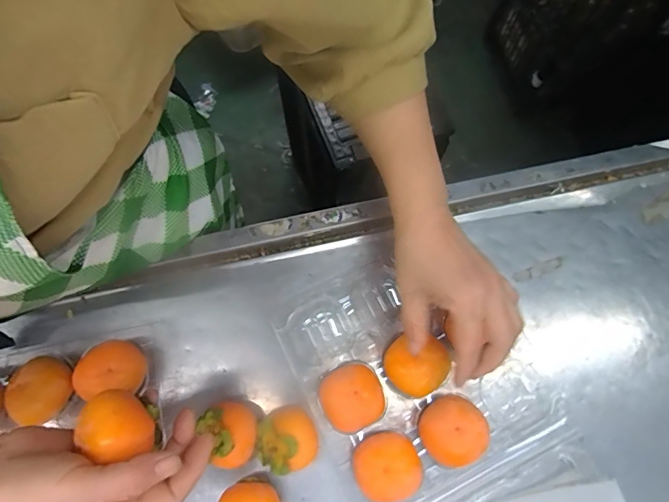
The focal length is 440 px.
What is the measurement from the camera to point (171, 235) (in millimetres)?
399

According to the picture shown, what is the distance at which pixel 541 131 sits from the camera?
4.337ft

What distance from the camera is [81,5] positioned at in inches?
5.85

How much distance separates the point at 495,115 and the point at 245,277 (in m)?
1.309

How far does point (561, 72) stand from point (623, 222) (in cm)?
92.7

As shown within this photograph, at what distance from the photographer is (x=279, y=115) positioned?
1395 millimetres

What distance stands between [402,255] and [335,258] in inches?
4.80

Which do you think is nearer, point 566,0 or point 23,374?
point 23,374

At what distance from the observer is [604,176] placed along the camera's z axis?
47.0cm

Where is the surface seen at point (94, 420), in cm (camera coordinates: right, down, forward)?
(-15.0, 10.6, 27.4)

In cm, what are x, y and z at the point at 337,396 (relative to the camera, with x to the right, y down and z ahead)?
(0.3, 12.3, 37.1)

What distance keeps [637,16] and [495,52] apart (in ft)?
1.321

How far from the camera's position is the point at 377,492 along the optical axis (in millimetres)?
353

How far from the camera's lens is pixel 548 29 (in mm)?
1189

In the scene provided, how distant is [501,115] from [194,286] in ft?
4.352

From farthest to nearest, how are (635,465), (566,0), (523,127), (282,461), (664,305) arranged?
(523,127)
(566,0)
(664,305)
(635,465)
(282,461)

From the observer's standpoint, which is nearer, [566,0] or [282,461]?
[282,461]

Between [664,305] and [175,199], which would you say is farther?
[664,305]

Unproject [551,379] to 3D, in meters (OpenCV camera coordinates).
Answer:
(0.205, 0.122, 0.414)

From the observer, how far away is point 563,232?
45.6 centimetres

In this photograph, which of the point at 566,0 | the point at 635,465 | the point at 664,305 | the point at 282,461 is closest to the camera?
the point at 282,461

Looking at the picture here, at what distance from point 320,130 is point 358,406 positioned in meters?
0.508

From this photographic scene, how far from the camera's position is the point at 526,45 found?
4.250 ft
